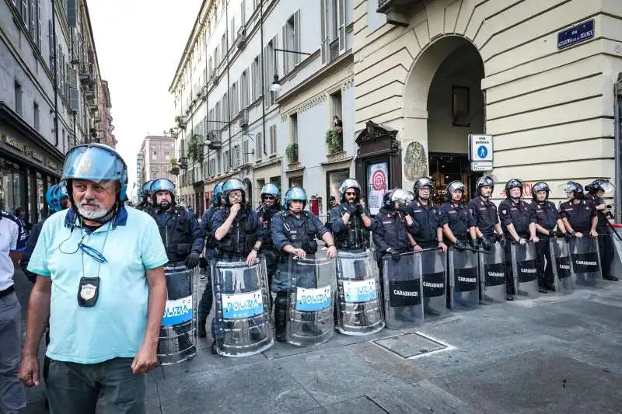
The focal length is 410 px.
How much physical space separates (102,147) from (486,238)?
6.54m

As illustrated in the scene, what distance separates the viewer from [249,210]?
5461mm

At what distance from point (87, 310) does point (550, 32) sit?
376 inches

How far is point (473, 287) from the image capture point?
6219 millimetres

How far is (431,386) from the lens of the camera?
3721 mm

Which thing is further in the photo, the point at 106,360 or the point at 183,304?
the point at 183,304

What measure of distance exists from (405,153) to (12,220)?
10.4 m

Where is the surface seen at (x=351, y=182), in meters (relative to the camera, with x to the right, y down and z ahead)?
(0.60, -0.36, 6.10)

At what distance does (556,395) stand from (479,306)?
2891 millimetres

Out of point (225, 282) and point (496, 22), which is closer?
point (225, 282)

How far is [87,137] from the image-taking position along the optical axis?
35.6 m

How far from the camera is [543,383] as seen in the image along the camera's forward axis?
3.73m

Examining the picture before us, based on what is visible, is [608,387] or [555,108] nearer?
[608,387]

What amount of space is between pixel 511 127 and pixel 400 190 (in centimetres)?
450

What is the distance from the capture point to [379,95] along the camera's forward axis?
13.2 meters

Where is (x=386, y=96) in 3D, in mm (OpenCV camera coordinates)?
(2386, -3474, 12836)

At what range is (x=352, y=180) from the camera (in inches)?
243

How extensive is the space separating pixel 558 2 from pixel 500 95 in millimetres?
2078

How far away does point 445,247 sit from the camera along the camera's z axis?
611 centimetres

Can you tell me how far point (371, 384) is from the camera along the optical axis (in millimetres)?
3791

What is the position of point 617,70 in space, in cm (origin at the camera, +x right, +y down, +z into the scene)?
(577, -257, 767)

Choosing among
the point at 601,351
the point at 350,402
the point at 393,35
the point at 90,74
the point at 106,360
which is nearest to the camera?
the point at 106,360

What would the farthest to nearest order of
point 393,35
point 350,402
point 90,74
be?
1. point 90,74
2. point 393,35
3. point 350,402
